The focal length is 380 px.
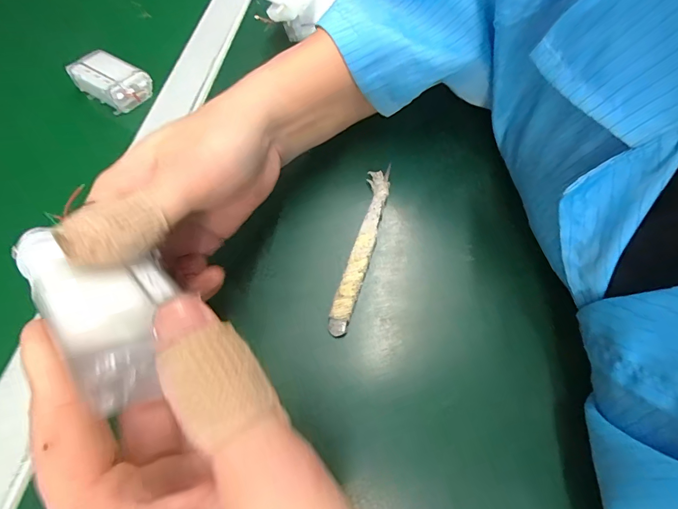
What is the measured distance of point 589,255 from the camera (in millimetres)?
176

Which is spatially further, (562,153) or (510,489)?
(510,489)

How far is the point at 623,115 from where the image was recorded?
0.500 ft

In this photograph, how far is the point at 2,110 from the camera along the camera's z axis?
47.9cm

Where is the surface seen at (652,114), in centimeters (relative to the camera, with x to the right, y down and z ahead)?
(12.1, -5.4, 14.7)

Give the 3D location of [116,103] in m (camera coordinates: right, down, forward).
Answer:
(-0.182, -0.124, 0.313)

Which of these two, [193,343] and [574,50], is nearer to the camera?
[193,343]

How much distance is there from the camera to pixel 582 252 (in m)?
0.179

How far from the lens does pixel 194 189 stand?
15.5 centimetres

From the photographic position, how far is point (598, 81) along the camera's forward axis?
0.155 m

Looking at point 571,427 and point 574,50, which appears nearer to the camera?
point 574,50

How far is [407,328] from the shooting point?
35.6cm

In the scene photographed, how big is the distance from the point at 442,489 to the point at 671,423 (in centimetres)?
17.5

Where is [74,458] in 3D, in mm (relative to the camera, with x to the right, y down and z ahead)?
(-70, 54, 101)

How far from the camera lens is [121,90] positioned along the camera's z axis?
0.310 m

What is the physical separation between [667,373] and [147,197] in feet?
0.685

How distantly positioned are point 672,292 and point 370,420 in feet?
0.803

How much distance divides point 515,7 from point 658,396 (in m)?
0.189

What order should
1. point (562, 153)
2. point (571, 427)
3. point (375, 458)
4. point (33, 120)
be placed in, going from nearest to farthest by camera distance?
point (562, 153) < point (571, 427) < point (375, 458) < point (33, 120)

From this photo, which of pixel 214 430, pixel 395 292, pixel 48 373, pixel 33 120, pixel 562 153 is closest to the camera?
pixel 214 430

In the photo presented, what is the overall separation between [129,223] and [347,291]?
124 millimetres

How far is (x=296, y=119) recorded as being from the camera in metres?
0.215

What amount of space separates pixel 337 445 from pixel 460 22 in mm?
318
